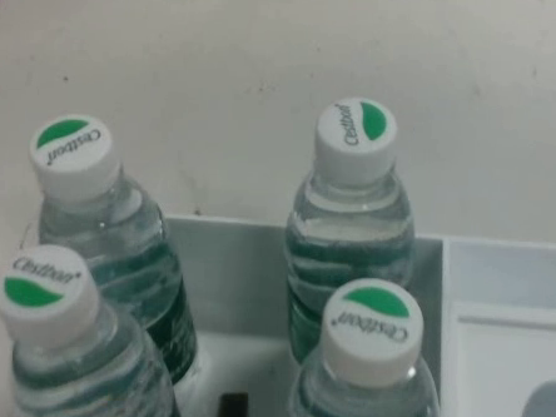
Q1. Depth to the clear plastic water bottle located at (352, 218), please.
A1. 31.3 cm

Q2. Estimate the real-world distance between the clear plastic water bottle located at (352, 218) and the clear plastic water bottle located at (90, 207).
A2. 10.5 cm

